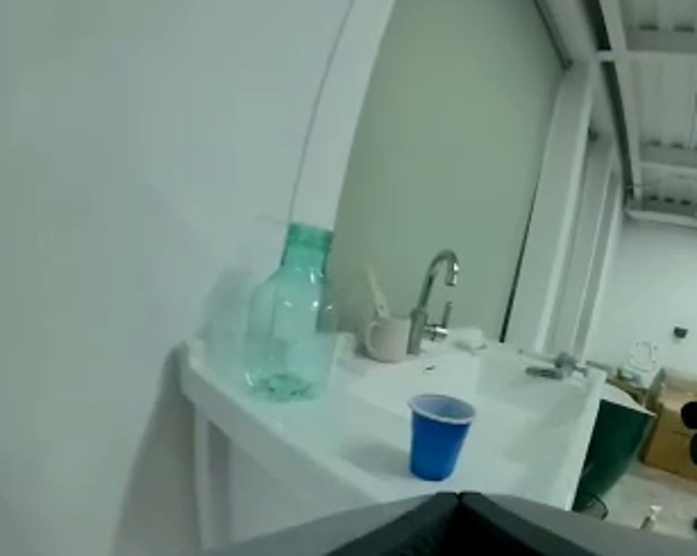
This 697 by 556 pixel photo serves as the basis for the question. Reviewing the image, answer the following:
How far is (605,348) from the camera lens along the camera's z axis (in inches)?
138.83

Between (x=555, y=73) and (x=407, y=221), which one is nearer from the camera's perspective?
(x=407, y=221)

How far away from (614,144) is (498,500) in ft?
11.481

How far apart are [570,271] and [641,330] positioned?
2092 mm

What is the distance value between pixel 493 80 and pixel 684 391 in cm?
272.1

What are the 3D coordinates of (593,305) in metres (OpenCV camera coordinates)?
(2.429, 0.226, 2.841)

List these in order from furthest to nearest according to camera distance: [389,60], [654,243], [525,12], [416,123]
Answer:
[654,243], [525,12], [416,123], [389,60]

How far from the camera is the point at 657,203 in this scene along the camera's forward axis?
3.212m

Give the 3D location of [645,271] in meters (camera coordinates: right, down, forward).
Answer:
(3.721, -0.201, 3.306)

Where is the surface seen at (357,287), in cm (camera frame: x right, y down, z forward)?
(1.9, 1.9, 75.0)

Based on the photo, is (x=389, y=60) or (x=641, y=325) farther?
(x=641, y=325)

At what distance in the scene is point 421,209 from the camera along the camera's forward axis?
1.029 meters

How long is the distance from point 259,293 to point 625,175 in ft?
14.199

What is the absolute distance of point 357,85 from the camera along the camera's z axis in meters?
0.642

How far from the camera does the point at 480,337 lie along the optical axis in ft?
3.675

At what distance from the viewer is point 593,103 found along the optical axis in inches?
84.27

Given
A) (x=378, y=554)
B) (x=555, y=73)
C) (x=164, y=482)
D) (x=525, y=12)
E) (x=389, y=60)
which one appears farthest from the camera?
(x=555, y=73)

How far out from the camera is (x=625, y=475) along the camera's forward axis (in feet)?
4.862

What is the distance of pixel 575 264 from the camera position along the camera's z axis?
97.57 inches

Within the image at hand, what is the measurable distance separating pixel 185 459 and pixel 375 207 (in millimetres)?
686

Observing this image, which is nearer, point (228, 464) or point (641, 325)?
point (228, 464)

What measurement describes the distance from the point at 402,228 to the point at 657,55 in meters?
2.257

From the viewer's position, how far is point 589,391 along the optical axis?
655 mm
